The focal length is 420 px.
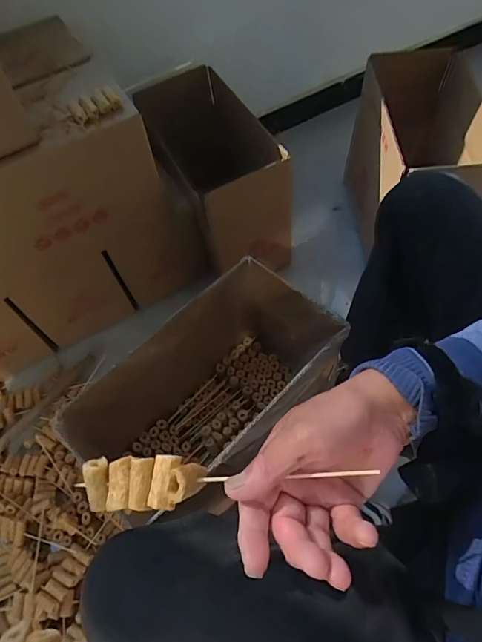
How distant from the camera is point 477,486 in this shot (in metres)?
0.328

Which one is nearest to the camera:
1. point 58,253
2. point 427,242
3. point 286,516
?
point 286,516

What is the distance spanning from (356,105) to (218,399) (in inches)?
41.13

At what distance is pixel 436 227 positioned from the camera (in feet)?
1.738

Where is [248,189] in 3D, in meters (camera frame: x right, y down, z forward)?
(0.016, -0.265, 0.836)

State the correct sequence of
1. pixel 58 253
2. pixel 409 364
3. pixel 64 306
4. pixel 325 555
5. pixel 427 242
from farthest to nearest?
pixel 64 306 → pixel 58 253 → pixel 427 242 → pixel 409 364 → pixel 325 555

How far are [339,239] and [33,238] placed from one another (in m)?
0.718

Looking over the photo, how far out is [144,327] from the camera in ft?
3.328

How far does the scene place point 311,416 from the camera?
0.272 m

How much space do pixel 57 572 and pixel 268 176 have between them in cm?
78.6

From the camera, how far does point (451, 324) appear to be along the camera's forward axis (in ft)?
1.964

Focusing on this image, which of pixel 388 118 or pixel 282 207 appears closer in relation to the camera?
pixel 388 118

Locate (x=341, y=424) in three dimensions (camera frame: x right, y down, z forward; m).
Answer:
(0.065, 0.067, 0.270)

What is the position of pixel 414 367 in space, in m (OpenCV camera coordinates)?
(0.125, 0.033, 0.299)

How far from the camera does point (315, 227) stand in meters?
1.085

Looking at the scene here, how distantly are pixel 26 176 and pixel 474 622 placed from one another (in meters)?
0.726

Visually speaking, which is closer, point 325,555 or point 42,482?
point 325,555

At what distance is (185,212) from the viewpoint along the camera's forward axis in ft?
2.794

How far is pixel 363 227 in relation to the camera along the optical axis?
115.2 cm

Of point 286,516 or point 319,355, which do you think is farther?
point 319,355

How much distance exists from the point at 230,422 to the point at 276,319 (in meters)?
0.203

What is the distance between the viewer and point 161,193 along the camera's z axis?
78.6cm

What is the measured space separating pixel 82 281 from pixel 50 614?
577 millimetres
